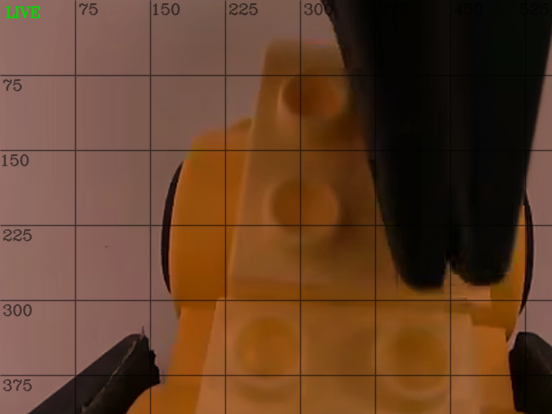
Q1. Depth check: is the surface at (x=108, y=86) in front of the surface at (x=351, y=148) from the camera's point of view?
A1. No.

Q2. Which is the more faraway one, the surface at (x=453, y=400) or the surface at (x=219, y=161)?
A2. The surface at (x=219, y=161).

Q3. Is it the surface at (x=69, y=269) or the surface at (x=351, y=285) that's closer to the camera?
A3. The surface at (x=351, y=285).

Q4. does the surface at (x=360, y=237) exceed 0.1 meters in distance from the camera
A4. No.

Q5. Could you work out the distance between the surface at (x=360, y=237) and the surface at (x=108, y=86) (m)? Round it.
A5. Approximately 0.10 meters.

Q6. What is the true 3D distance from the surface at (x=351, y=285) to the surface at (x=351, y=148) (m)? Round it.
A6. Approximately 0.02 meters.

